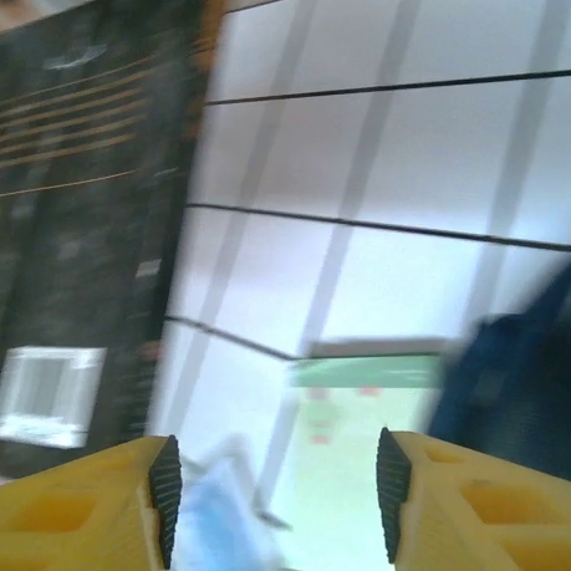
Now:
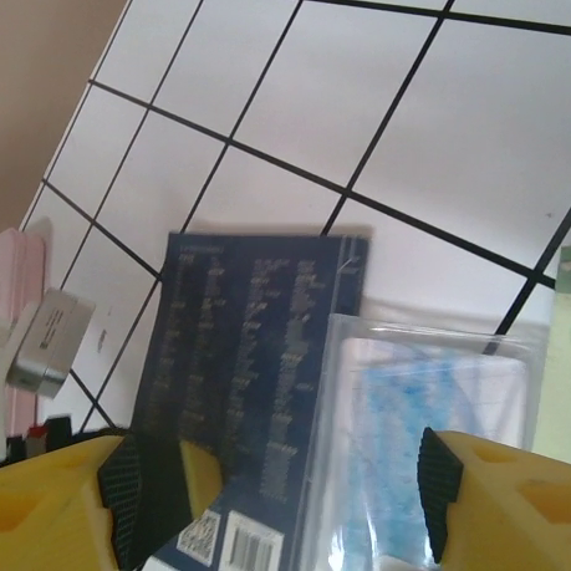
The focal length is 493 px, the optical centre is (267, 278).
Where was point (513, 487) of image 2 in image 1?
on the gripper
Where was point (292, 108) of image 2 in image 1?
hidden
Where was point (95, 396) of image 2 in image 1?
hidden
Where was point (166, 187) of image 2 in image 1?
hidden
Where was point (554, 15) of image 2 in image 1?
[295, 208]
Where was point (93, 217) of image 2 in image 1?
hidden
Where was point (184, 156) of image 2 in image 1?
hidden
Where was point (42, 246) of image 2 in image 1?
hidden
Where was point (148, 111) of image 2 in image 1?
hidden
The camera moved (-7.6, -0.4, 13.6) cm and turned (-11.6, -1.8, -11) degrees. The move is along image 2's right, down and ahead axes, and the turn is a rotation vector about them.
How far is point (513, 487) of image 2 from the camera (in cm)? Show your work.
Match in image 1: it moves with the camera, so can't triangulate
Estimated depth ≈ 6.8 cm
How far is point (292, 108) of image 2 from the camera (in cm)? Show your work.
Match in image 1: hidden, so can't triangulate
Estimated depth ≈ 29.0 cm
